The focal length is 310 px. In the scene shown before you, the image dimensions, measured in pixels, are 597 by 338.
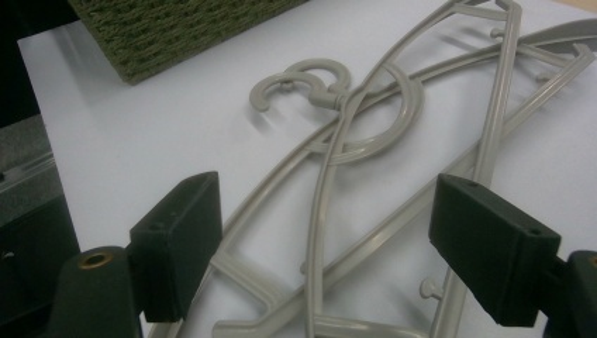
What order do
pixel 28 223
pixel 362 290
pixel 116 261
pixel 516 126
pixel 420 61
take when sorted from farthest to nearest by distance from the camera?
1. pixel 28 223
2. pixel 420 61
3. pixel 516 126
4. pixel 362 290
5. pixel 116 261

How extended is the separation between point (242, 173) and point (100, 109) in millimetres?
175

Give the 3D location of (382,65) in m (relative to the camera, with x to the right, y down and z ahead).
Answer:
(0.076, -0.093, 0.274)

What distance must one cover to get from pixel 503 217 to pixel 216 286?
16.1 centimetres

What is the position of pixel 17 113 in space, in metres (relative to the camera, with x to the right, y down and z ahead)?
(-1.024, -0.203, 1.111)

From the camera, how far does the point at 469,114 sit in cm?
24.5

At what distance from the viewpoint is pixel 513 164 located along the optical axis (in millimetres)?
213

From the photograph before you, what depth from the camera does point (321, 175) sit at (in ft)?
0.675

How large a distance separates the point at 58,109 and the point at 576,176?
17.34 inches

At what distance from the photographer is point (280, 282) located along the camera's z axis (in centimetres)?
18.2

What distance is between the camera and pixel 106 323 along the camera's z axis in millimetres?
49

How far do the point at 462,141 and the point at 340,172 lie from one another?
0.316 ft

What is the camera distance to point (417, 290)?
0.171 m

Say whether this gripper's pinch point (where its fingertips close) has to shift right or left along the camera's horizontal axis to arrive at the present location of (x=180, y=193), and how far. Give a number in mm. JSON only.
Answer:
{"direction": "left", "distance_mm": 41}

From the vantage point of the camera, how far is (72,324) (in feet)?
0.159

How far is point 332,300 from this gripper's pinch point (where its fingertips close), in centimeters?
9.2

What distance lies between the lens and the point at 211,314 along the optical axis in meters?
0.175

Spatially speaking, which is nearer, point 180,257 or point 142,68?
point 180,257

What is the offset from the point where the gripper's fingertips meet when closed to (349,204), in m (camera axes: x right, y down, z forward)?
(0.026, 0.018, 0.096)

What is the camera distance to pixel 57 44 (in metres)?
0.379

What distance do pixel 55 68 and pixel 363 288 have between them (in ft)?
1.320

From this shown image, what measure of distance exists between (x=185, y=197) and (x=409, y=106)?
21.1cm

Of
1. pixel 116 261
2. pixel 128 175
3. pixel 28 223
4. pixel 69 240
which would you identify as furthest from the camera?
pixel 28 223

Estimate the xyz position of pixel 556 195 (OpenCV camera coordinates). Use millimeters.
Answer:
(167, 17, 196)

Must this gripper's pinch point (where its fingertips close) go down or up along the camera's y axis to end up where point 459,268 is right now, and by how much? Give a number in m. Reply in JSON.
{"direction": "down", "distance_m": 0.021}

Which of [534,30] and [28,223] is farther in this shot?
[28,223]
